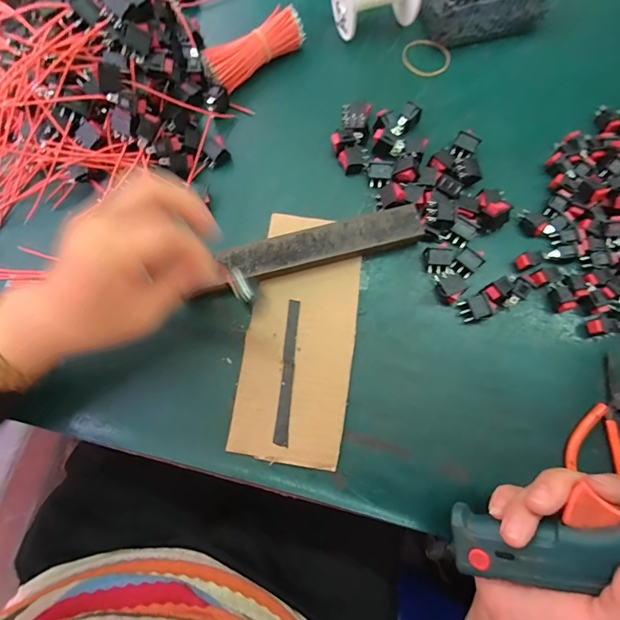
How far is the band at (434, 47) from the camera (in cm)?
38.0
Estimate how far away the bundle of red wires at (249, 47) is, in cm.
36.4
